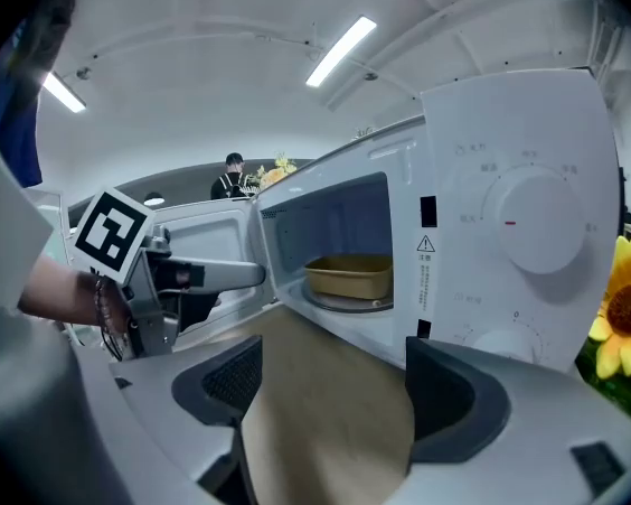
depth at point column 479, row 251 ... 6.2 cm.
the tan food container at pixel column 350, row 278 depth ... 25.7 cm.
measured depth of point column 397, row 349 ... 15.2 cm.
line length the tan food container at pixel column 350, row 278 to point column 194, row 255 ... 27.9 cm.
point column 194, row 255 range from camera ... 27.6 cm.
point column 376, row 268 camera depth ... 31.4 cm.
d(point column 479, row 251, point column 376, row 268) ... 25.7 cm.
